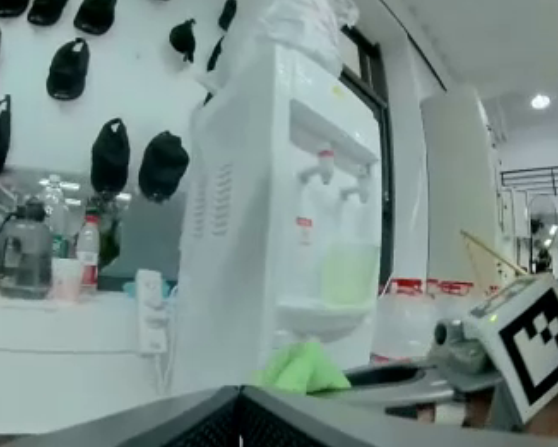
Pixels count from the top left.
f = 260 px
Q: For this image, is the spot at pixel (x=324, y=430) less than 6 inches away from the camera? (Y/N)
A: Y
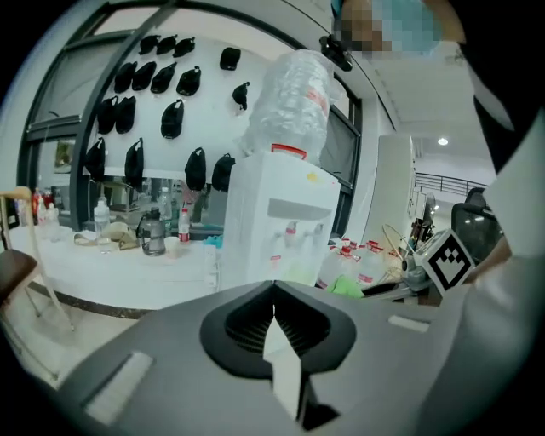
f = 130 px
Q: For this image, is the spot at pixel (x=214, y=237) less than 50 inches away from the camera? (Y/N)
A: Y
